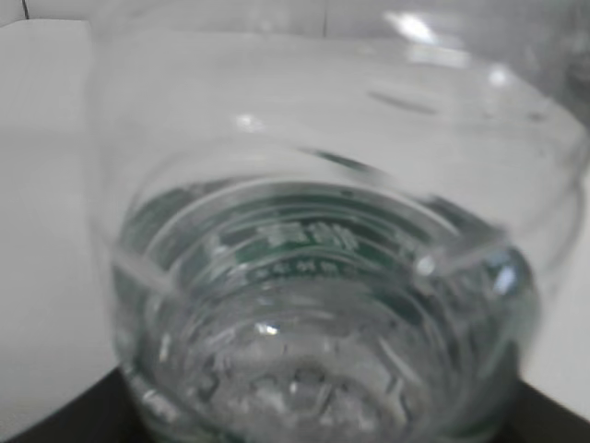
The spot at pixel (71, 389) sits 0.144 m from the camera.
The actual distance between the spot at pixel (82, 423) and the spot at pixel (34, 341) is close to 0.105 m.
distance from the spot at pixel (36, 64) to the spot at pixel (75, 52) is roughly 0.047 m
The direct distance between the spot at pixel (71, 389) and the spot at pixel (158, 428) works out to 0.076 m.
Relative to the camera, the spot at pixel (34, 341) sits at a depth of 0.158 m.
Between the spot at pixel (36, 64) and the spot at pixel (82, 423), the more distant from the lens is the spot at pixel (36, 64).
